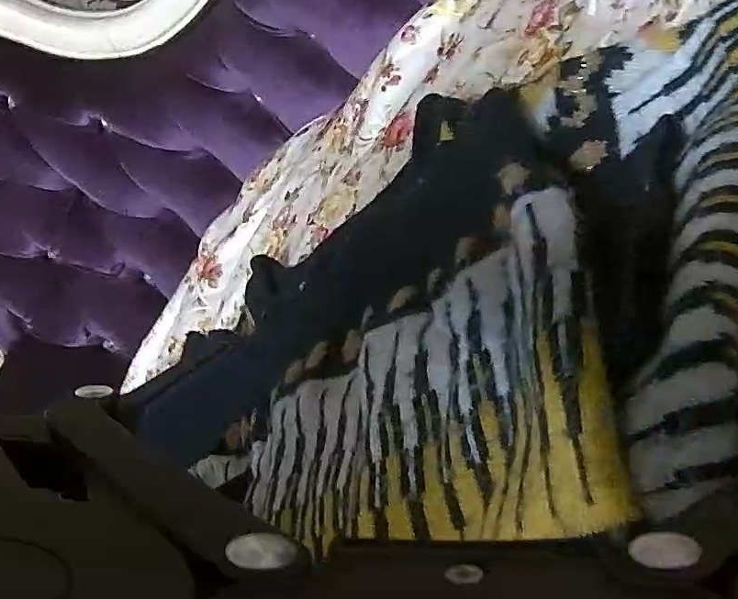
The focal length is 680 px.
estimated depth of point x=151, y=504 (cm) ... 7.1
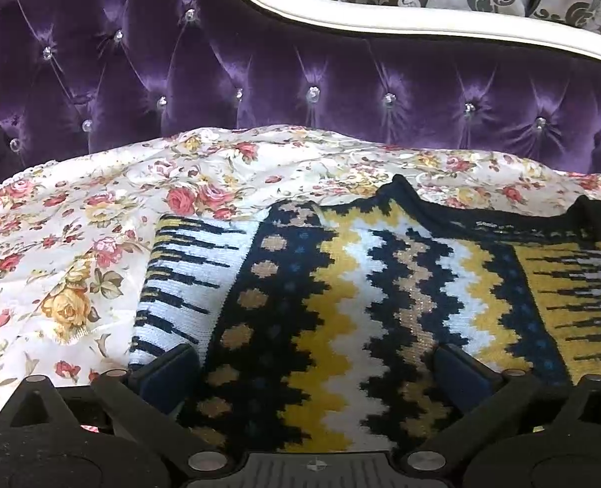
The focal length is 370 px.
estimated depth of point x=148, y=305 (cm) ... 14.9
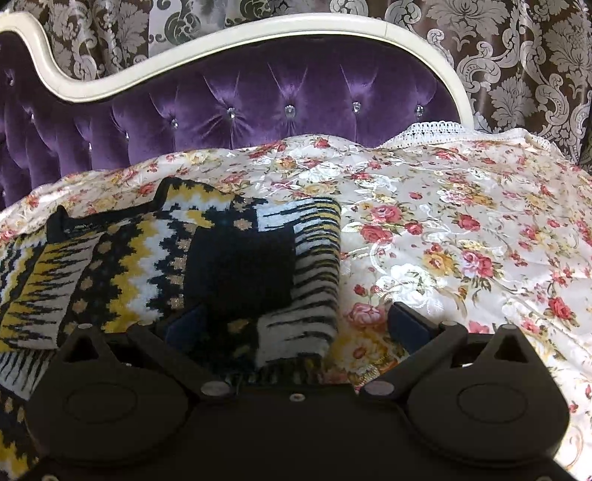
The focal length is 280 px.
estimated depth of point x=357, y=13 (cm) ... 32.1
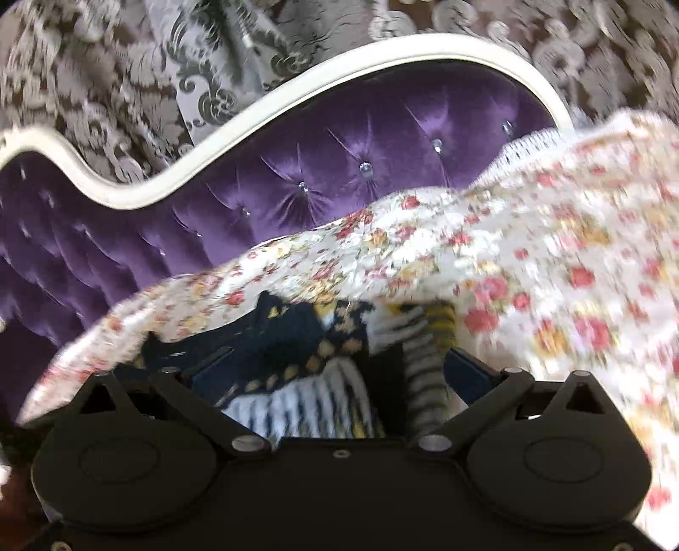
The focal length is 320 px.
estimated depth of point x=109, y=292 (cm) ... 51.0
